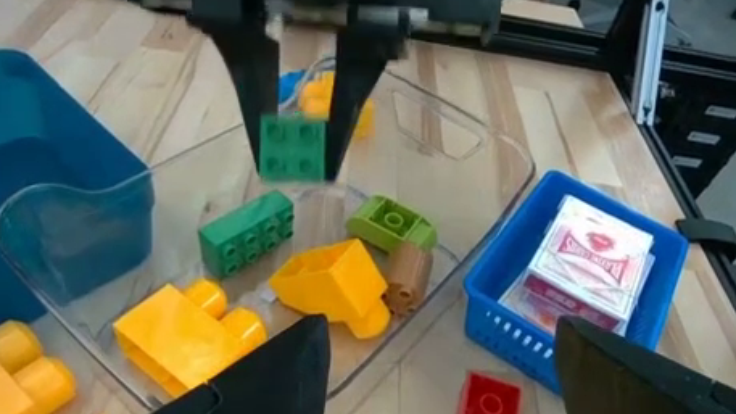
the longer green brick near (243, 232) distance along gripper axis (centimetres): 22.7
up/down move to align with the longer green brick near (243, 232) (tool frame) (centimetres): down by 4.9
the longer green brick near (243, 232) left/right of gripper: left
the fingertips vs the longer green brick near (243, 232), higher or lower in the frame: lower
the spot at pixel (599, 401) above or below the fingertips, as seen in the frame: below
